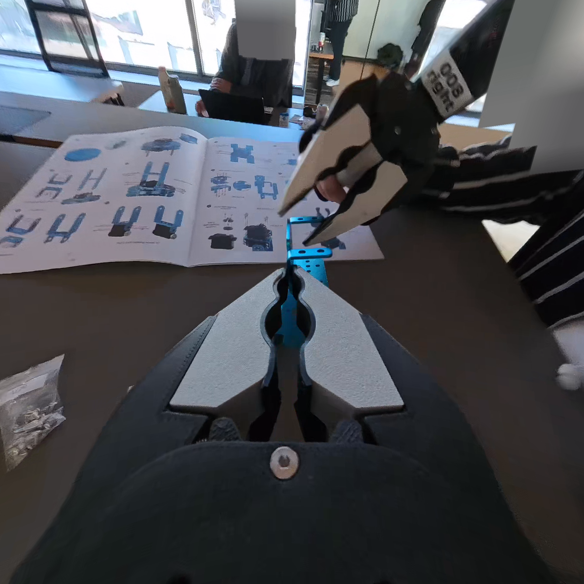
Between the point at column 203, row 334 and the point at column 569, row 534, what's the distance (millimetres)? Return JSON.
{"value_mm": 241}
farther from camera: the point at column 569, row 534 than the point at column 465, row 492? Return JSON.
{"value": true}
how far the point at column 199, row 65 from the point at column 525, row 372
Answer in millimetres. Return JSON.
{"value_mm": 3759}
